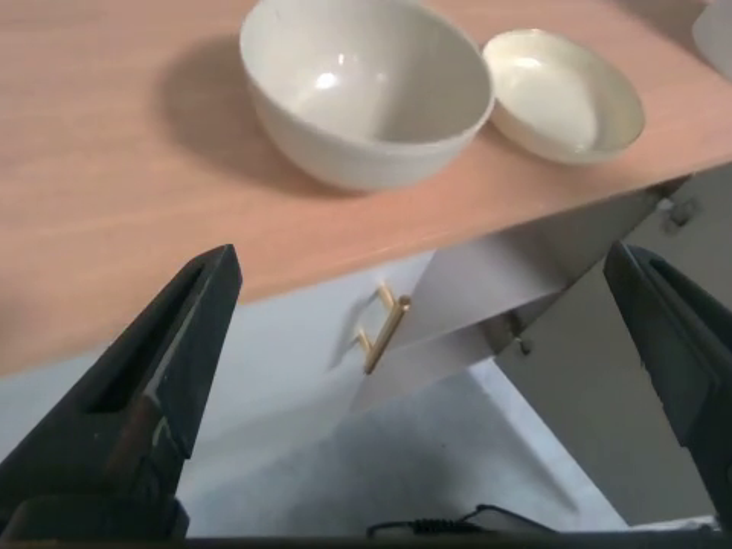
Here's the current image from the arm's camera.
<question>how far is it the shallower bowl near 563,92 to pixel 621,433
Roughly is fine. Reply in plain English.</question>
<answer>approx 25 inches</answer>
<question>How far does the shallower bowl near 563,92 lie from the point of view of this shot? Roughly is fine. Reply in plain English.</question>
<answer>Its depth is about 17 inches.</answer>
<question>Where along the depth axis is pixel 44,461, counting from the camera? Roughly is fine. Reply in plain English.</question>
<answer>3 inches from the camera.</answer>
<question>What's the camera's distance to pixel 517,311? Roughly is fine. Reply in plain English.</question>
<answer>The camera is 36 inches from pixel 517,311.</answer>
